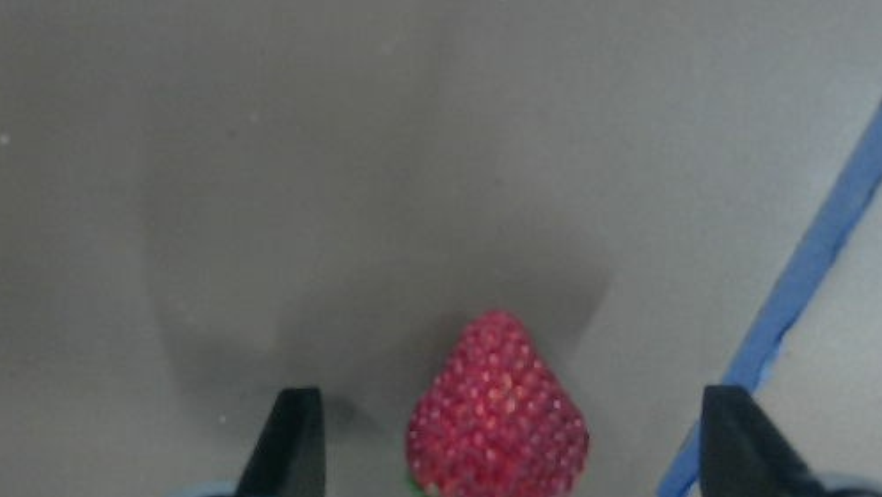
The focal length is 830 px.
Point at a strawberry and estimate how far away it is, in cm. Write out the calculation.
Pixel: (496, 433)
Endpoints: (428, 390), (573, 482)
Span in the image = √((573 - 428)² + (482 - 390)²) = 172 px
Actual span ≈ 2.9 cm
Depth = focal length · actual span / span in the image = 830 · 2.9 / 172 = 14.0 cm
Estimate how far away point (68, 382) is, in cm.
13.7
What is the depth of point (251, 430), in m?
0.150
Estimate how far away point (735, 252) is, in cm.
15.3
